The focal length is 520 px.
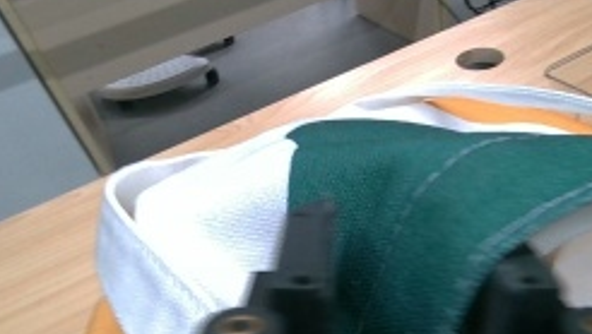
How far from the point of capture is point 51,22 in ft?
4.406

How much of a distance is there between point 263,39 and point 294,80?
1.452ft

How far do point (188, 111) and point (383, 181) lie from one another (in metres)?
1.831

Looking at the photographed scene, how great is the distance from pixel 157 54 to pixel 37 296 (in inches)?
45.64

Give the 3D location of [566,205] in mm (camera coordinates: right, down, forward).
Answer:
(48, 7, 88)

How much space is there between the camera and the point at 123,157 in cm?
175.3

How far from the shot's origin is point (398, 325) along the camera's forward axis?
94mm

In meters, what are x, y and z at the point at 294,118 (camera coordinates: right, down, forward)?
(0.000, -0.048, 0.537)

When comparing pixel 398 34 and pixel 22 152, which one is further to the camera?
pixel 398 34

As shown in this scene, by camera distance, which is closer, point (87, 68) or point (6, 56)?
point (6, 56)

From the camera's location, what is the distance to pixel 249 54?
2190 mm

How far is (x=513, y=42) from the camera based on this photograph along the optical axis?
21.98 inches

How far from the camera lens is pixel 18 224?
498 millimetres

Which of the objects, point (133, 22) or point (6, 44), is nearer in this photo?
point (6, 44)

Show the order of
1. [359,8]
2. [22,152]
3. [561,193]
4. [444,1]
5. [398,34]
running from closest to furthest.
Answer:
[561,193] → [22,152] → [444,1] → [398,34] → [359,8]

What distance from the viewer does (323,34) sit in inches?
86.26

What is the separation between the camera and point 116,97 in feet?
6.455

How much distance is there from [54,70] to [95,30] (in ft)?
0.484

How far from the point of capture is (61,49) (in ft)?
4.522

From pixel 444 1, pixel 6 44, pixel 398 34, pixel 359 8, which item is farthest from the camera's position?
pixel 359 8

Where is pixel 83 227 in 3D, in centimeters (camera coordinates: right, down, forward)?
(-18.7, 5.4, 47.1)

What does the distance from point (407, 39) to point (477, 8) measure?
10.60 inches

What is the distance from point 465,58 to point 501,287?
0.520 meters
